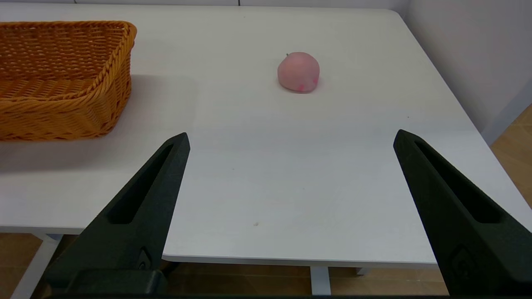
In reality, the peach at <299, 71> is 0.065 m wide.
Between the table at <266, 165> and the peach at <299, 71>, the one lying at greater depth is the peach.
